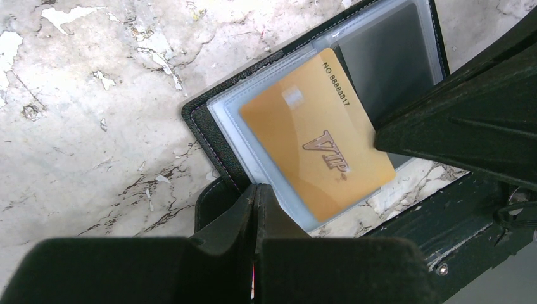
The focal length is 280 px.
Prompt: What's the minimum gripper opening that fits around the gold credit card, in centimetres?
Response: roughly 5.4 cm

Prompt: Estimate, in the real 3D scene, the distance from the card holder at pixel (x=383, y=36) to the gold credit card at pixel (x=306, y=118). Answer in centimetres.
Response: roughly 6.2 cm

